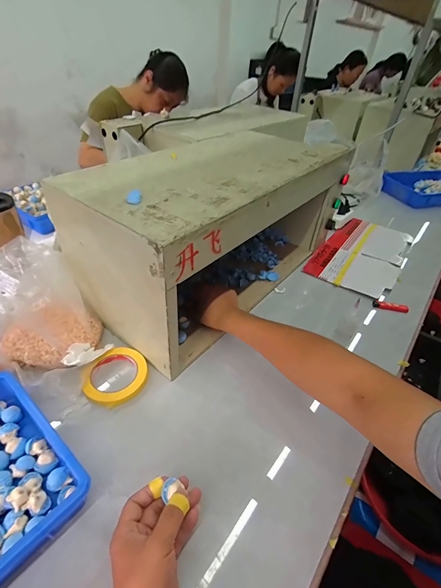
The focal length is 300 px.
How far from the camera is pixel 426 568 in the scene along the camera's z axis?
57.3 centimetres

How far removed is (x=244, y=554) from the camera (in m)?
0.368

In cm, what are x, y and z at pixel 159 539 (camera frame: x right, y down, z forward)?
(-6.1, 24.6, 30.0)

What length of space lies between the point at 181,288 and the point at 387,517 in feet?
2.108

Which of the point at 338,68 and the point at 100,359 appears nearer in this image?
the point at 100,359

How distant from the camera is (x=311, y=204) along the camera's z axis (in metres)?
0.793

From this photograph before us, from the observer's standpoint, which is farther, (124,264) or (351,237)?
(351,237)

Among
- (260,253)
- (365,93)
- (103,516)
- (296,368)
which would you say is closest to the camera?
(103,516)

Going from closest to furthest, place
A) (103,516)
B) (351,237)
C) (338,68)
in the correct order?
(103,516), (351,237), (338,68)

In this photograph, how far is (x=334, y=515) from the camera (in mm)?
402

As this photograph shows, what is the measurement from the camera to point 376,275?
2.871 feet

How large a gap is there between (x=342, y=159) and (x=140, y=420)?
2.362 ft

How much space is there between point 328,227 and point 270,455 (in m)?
0.643

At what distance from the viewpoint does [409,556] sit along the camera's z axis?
58.8cm

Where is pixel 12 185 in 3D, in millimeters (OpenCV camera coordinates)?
(-1255, -657, 1810)

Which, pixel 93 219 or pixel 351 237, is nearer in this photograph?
pixel 93 219

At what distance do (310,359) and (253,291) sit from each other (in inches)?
11.48

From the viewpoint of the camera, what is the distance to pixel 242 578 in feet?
1.158

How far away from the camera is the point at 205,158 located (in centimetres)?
61.7

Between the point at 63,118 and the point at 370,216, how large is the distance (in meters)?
1.958

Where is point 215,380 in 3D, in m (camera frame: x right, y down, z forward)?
(-0.010, 0.158, 0.552)

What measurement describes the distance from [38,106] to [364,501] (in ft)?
7.929

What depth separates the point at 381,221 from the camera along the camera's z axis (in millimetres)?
1267
